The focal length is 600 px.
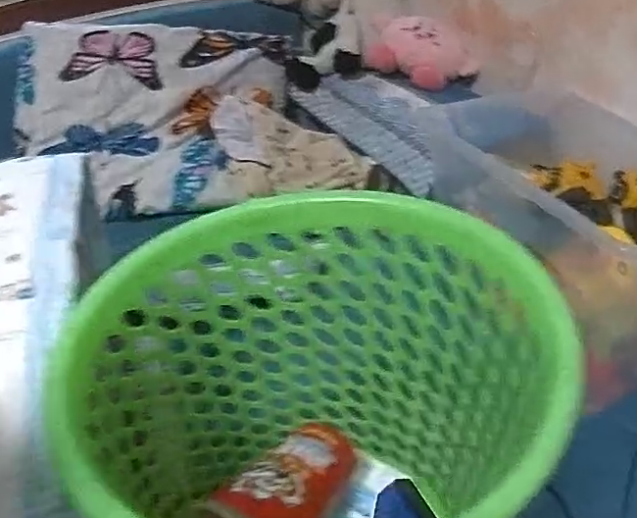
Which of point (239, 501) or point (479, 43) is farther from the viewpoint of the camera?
point (479, 43)

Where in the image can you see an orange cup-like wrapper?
(283,489)

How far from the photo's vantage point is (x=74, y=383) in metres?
0.28

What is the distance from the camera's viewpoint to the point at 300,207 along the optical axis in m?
0.40

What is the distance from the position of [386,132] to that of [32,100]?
726mm

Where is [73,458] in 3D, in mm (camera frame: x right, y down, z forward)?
(-104, 86, 234)

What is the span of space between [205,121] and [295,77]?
25.7 cm

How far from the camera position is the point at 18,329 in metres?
0.35

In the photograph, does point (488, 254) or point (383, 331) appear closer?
point (488, 254)

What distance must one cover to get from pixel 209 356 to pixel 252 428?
0.09 m

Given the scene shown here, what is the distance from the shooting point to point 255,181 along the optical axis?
3.664 ft

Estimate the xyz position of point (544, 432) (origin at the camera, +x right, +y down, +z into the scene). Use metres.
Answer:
(0.095, 0.066, 0.228)

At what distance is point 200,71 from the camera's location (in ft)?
4.05

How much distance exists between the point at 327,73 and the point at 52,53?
593 millimetres

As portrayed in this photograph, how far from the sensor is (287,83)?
133.7 cm

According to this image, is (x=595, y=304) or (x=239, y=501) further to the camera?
(x=595, y=304)

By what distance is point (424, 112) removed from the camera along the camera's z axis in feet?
2.69

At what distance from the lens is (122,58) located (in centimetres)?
118.1

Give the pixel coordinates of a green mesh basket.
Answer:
(318, 381)
